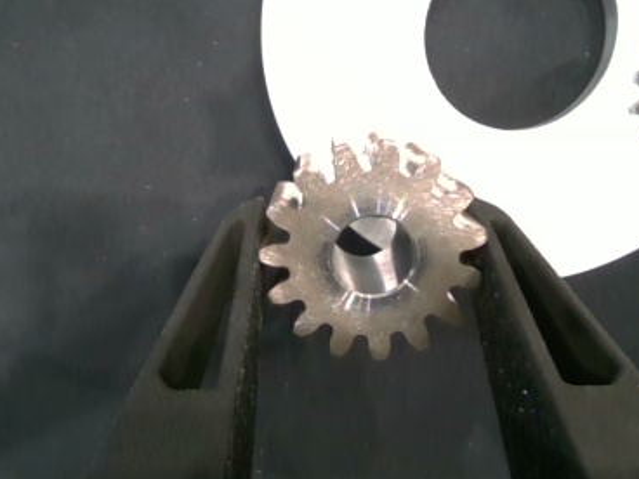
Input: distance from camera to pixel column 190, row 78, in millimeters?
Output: about 160 mm
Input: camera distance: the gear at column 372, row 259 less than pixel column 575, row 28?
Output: yes
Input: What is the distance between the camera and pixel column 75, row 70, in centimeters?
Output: about 16.2 cm
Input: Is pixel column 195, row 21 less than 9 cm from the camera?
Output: no
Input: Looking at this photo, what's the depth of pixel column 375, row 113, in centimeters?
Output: about 15.5 cm
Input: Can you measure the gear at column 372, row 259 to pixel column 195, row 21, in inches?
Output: about 3.6 in
